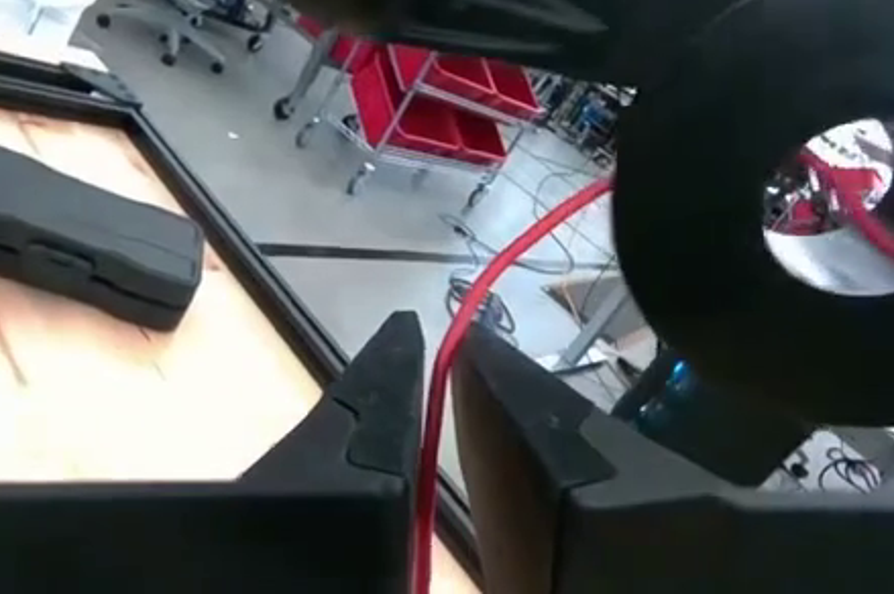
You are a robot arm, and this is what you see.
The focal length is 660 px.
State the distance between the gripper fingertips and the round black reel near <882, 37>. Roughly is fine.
0.07 m
